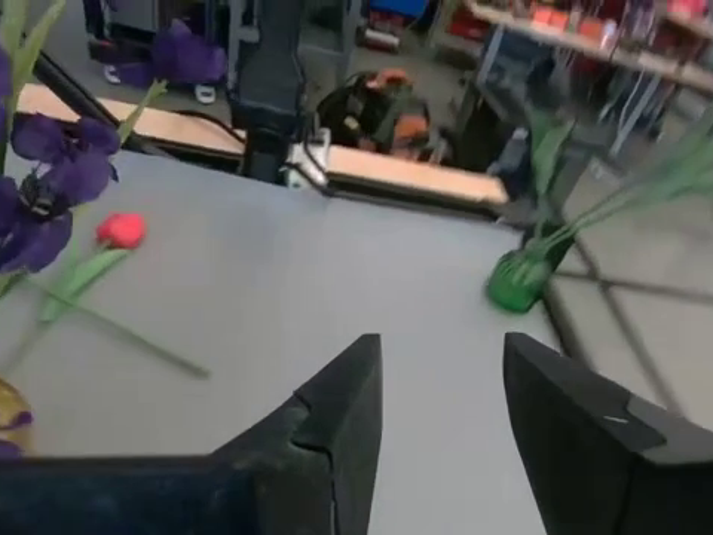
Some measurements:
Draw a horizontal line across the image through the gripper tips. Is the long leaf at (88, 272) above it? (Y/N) Y.
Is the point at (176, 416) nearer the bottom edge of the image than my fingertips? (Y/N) Y.
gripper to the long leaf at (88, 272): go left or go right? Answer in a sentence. It's left for the long leaf at (88, 272).
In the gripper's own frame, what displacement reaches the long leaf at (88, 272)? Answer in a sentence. Move 29.3 cm left, 9.9 cm down and 31.0 cm forward.
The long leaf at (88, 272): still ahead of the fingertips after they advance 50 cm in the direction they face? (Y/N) N
